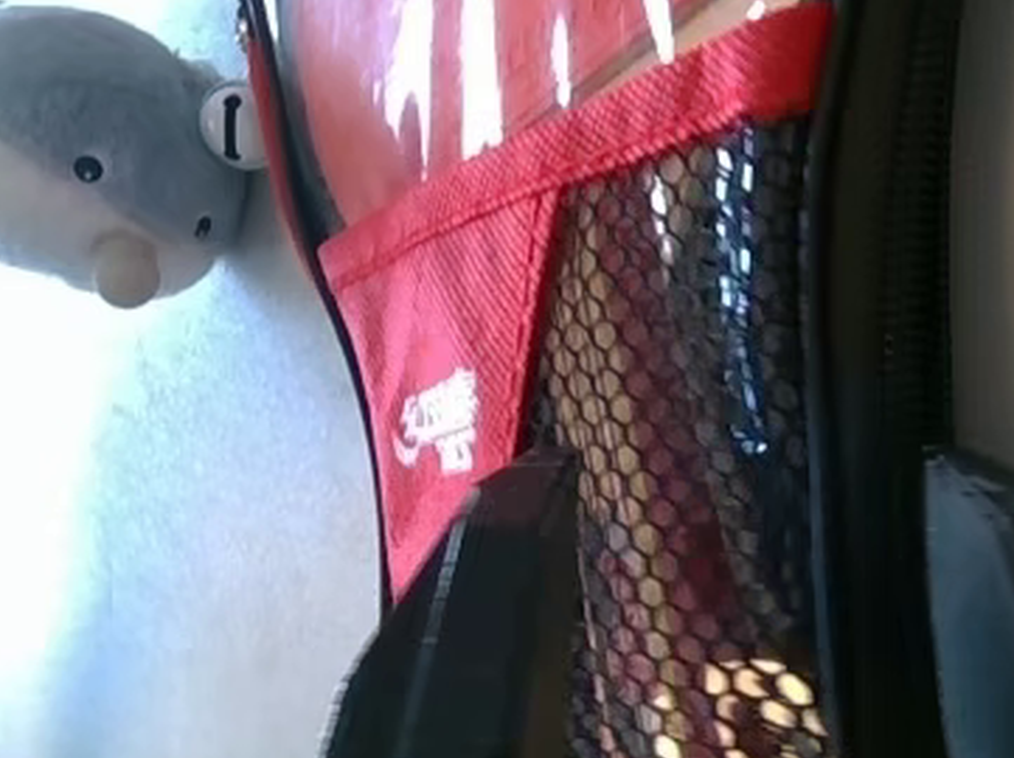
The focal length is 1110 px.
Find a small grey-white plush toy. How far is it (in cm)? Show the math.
Pixel: (71, 144)
Edge pixels: (22, 269), (119, 20)
Span in the image = sqrt((119 - 22)**2 + (269 - 20)**2) = 267 px
Physical span ~ 7.0 cm
Distance from the camera = focal length * physical span / span in the image = 1110 * 7.0 / 267 = 29.1 cm
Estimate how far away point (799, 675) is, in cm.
13.3
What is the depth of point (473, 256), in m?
0.178
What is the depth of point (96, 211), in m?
0.285
